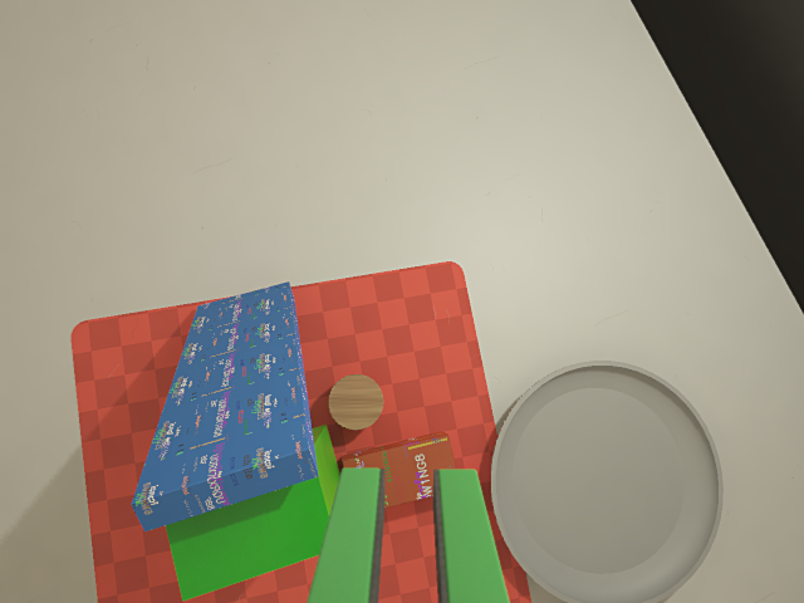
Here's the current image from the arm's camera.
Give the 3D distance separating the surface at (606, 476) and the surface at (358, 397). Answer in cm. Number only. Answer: 23
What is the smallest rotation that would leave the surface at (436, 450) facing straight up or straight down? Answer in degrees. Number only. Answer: 0
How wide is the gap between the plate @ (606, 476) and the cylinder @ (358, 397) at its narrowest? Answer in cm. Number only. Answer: 10
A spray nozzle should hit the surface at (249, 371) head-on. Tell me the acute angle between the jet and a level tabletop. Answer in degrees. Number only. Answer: 30
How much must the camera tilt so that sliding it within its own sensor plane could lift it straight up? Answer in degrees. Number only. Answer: 79
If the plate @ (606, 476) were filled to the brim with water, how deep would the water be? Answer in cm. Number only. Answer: 2
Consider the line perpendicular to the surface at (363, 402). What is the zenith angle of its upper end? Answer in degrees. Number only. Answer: 0
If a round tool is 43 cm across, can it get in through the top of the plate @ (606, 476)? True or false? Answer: false
